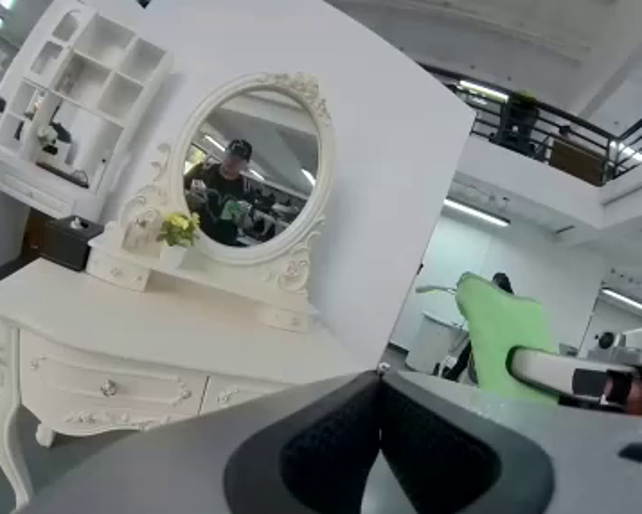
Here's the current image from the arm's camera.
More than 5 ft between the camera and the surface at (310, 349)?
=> No.
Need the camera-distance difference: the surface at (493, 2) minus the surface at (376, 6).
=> -4.5 ft, approximately.
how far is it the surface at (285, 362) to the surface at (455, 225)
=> I'd say 11.9 ft.
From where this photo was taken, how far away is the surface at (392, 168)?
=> 4.0 ft or so.
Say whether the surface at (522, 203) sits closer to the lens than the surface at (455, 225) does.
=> Yes.
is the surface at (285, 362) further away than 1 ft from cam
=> Yes.
